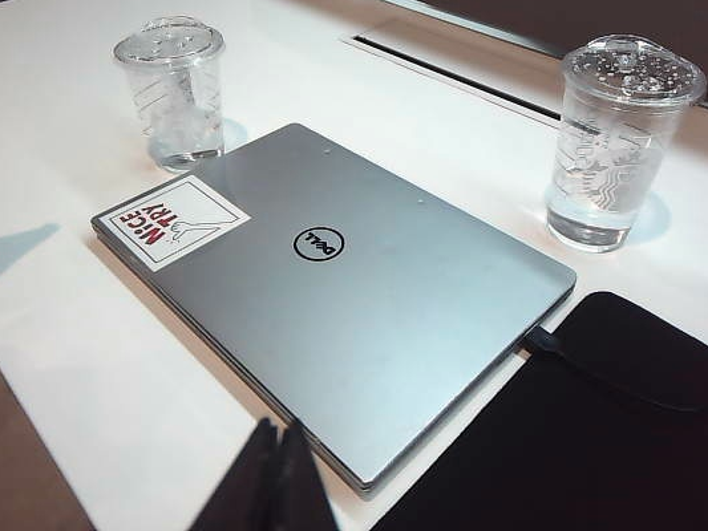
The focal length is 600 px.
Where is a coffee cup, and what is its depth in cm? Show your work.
Position in the image: (174, 94)
Edge pixels: (157, 19), (209, 157)
Apparent span = √((209 - 157)² + (157 - 19)²) = 147 px
Physical span ≈ 13.3 cm
Distance = focal length · physical span / apparent span = 600 · 13.3 / 147 = 54.3 cm
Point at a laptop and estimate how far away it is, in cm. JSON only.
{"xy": [346, 291], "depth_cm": 43.5}
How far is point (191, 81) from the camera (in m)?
0.530
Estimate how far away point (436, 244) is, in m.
0.472
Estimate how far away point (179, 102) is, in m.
0.537
